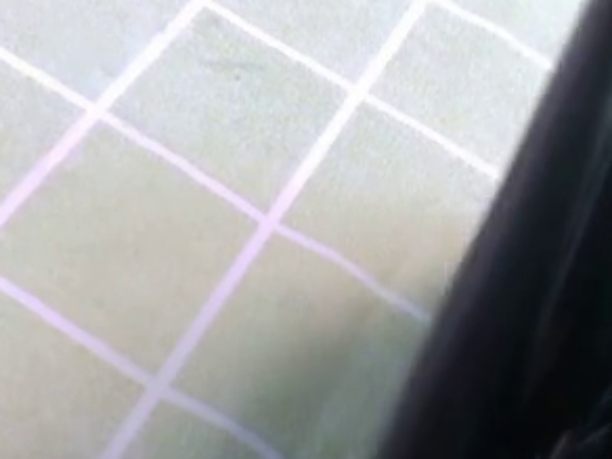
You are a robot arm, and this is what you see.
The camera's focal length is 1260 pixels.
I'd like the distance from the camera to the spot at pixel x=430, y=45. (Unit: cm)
The spot at pixel x=430, y=45 sits about 29.3 cm away.
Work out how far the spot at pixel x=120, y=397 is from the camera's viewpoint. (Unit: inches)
About 7.8 in.
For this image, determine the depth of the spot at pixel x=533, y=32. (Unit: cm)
Somewhere near 31.1 cm.
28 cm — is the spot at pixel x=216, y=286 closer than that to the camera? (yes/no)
yes
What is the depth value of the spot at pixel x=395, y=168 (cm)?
Looks like 26.1 cm.
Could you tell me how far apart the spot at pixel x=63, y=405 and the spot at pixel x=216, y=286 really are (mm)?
Around 40 mm, point to point.
